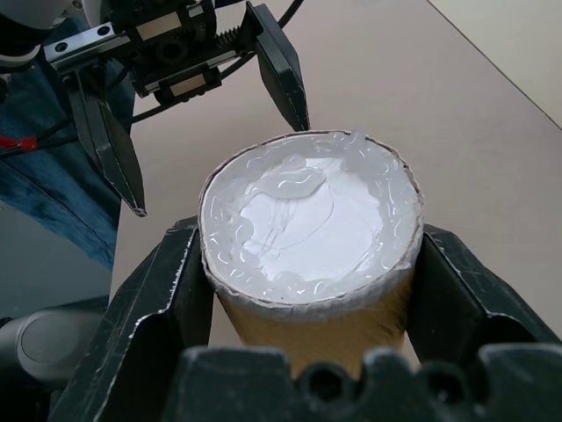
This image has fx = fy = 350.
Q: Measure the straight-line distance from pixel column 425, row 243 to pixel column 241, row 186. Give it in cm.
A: Somewhere around 4.8 cm.
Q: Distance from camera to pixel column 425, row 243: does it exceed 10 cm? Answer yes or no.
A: No
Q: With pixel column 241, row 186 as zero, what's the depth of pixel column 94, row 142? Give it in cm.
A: It's 4.1 cm deeper.
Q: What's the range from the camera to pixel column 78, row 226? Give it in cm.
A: I'd say 75.6 cm.
